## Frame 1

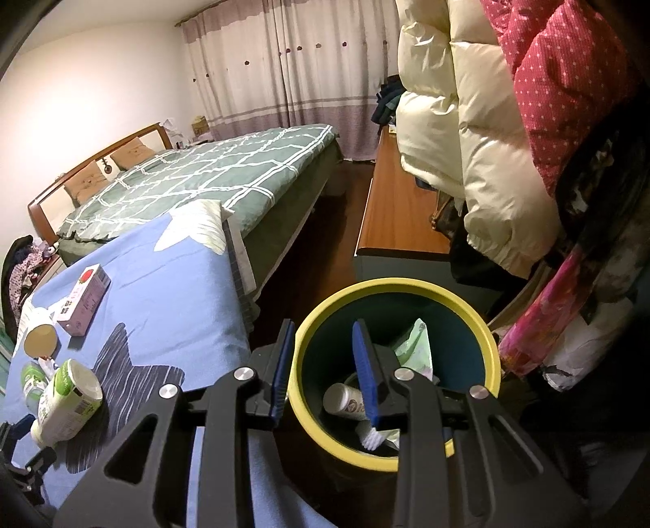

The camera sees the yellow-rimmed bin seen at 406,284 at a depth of 0.307 m.
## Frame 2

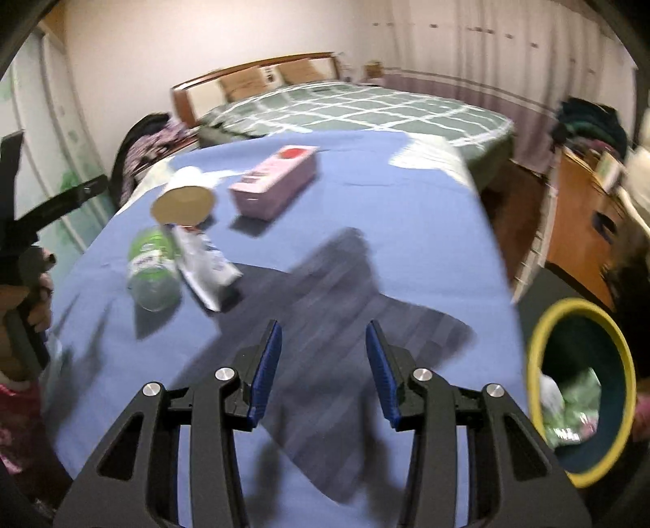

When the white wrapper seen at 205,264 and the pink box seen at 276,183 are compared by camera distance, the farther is the pink box.
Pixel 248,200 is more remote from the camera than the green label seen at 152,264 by 0.078 m.
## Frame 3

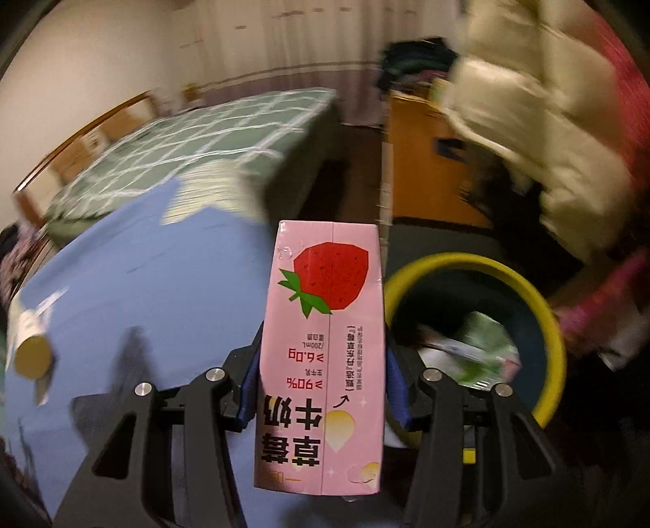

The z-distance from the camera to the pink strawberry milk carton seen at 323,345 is 0.096 m.
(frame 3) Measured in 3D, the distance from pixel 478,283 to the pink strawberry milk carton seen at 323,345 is 0.263 m.
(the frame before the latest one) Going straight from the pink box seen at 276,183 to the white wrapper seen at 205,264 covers 0.114 m.
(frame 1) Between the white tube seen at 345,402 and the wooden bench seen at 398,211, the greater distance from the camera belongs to the wooden bench.
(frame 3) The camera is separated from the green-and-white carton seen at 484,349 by 0.276 m.
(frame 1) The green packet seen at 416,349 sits 0.288 m from the camera.
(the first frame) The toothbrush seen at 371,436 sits 0.299 m from the camera.
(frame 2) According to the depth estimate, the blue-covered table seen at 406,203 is 0.259 m from the camera.
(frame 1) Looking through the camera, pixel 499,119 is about 0.137 m away.
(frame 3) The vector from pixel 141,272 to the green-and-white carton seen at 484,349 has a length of 0.441 m.
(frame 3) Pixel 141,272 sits 0.228 m from the camera.
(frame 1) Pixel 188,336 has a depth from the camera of 0.223 m.
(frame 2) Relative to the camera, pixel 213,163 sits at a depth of 0.409 m.
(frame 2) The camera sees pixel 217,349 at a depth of 0.167 m.
